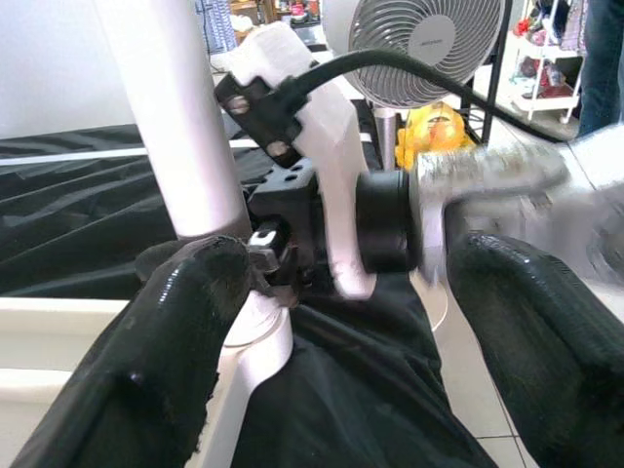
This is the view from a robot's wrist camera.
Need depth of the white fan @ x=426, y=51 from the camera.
Looking through the camera, the white fan @ x=426, y=51 is about 23 inches away.
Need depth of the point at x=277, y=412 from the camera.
Looking through the camera, the point at x=277, y=412 is about 9 inches away.
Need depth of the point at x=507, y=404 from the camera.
Looking through the camera, the point at x=507, y=404 is about 3 inches away.
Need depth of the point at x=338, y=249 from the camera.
Looking through the camera, the point at x=338, y=249 is about 7 inches away.
